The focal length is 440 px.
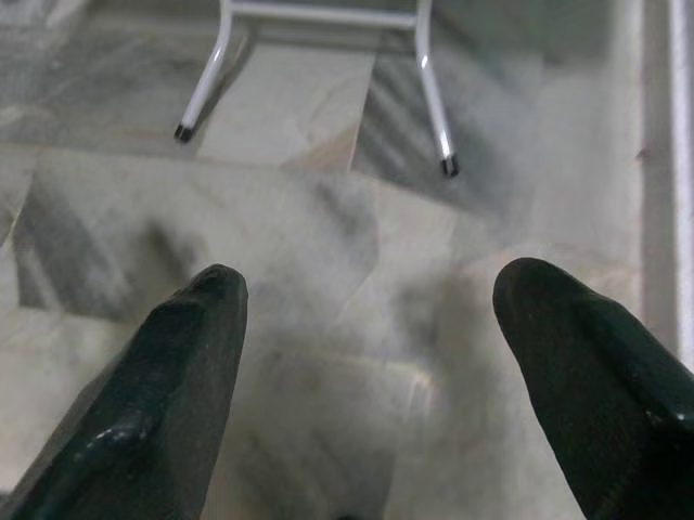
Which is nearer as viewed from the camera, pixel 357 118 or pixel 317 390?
pixel 317 390

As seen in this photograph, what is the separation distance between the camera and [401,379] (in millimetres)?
668

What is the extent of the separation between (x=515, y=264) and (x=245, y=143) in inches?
31.66

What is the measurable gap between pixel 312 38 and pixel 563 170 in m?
0.561

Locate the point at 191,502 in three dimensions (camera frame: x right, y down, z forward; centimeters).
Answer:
(-2.3, 3.8, 6.6)

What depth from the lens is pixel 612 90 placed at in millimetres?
820

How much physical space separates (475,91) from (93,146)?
29.87 inches

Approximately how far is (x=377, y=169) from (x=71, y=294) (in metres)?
0.594

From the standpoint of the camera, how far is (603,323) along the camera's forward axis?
0.221ft

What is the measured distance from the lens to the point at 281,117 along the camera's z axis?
33.47 inches

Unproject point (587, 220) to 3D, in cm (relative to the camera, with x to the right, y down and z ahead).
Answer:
(40.7, -5.5, 73.4)

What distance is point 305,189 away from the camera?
31.26 inches

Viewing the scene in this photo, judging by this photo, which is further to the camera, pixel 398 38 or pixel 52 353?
pixel 398 38

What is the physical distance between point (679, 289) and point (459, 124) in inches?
17.35

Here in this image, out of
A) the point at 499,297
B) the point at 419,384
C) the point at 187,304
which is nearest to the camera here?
the point at 187,304

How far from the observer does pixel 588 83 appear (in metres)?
0.827

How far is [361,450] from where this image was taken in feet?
2.102

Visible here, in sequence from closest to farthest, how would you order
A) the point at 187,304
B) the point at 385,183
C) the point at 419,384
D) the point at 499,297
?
the point at 187,304, the point at 499,297, the point at 419,384, the point at 385,183

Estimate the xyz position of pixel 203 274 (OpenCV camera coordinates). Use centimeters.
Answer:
(-2.9, 0.4, 9.1)

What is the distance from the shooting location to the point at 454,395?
654mm

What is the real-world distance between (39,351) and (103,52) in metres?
0.639

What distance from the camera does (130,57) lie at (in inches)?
36.93

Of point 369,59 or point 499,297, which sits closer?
point 499,297
